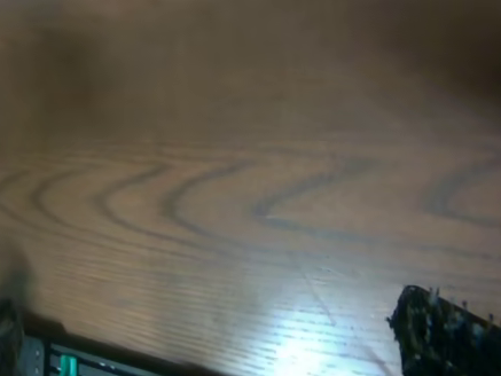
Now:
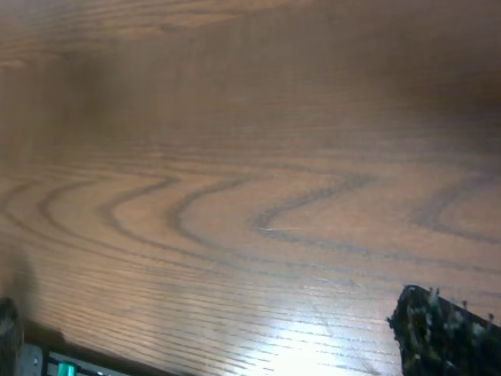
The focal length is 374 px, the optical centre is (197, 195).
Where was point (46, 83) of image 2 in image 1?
[29, 65]
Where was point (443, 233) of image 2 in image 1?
[450, 219]
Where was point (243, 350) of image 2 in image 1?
[244, 339]
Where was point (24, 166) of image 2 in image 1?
[13, 155]
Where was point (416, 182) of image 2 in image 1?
[422, 166]
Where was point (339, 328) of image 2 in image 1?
[342, 317]
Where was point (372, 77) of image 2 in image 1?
[375, 52]
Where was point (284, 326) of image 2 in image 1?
[285, 315]
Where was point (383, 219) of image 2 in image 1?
[387, 205]
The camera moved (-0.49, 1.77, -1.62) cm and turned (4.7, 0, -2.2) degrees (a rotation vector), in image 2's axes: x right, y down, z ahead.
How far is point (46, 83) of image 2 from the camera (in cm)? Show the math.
In image 1: (29, 65)
Lens distortion: small
Without the rotation = (29, 65) rotated by (-4.7, 0, 2.2) degrees = (38, 92)
Shift in y = 92 - 83 = 9 px, too small to triangulate
Depth ≈ 53.2 cm
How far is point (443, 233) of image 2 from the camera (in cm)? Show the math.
In image 1: (450, 219)
Lens distortion: small
Without the rotation = (450, 219) rotated by (-4.7, 0, 2.2) degrees = (451, 260)
Shift in y = 260 - 233 = 27 px
Pixels from centre = 260 - 195 = 65 px
Depth = (focal length * move down - pixels from centre * move ahead) / shift = (374 * 1.77 - 65 * (-1.62)) / 27 = (661.98 - (-105.3)) / 27 = 767.28 / 27 = 28.4 cm
